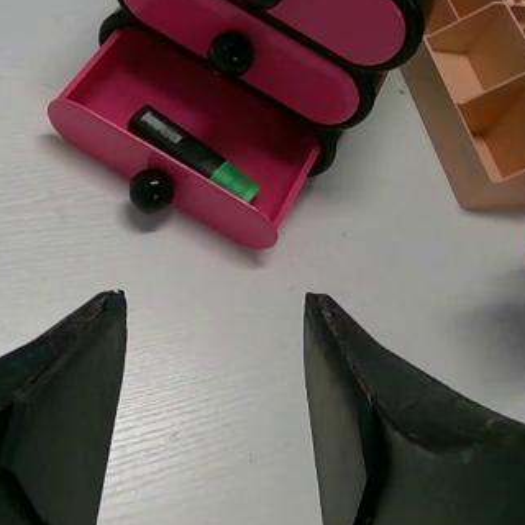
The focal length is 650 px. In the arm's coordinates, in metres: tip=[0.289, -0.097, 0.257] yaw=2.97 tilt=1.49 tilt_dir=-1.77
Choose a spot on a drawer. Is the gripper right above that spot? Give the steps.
Drawer: pixel (238, 43)
Going straight down, the gripper lands at: (77, 511)
Offset right in the picture ~ 0.051 m
Offset up in the picture ~ 0.265 m
Picture right, in the arm's axes = (cos(yaw), sin(yaw)) = (cos(2.97), sin(2.97)) = (-0.985, 0.171)
Picture up, in the arm's axes = (-sin(yaw), cos(yaw)) = (-0.171, -0.985)
Move = offset right * picture right + offset up * picture up = 0.051 * (-0.985, 0.171) + 0.265 * (-0.171, -0.985) = (-0.096, -0.252) m
Target = tip + move = (0.289, -0.097) + (-0.096, -0.252) = (0.193, -0.349) m
Distance to move = sqrt((-0.096)**2 + (-0.252)**2) = 0.270 m
Lined up (within 0.02 m)? 0.270 >= 0.02, so no
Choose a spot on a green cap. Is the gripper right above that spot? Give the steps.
Green cap: pixel (227, 178)
Going straight down, the gripper lands at: (77, 511)
Offset right in the picture ~ 0.069 m
Offset up in the picture ~ 0.219 m
Picture right, in the arm's axes = (cos(yaw), sin(yaw)) = (cos(2.97), sin(2.97)) = (-0.985, 0.171)
Picture up, in the arm's axes = (-sin(yaw), cos(yaw)) = (-0.171, -0.985)
Move = offset right * picture right + offset up * picture up = 0.069 * (-0.985, 0.171) + 0.219 * (-0.171, -0.985) = (-0.105, -0.204) m
Target = tip + move = (0.289, -0.097) + (-0.105, -0.204) = (0.184, -0.301) m
Distance to move = sqrt((-0.105)**2 + (-0.204)**2) = 0.229 m
Lined up (within 0.02 m)? 0.229 >= 0.02, so no
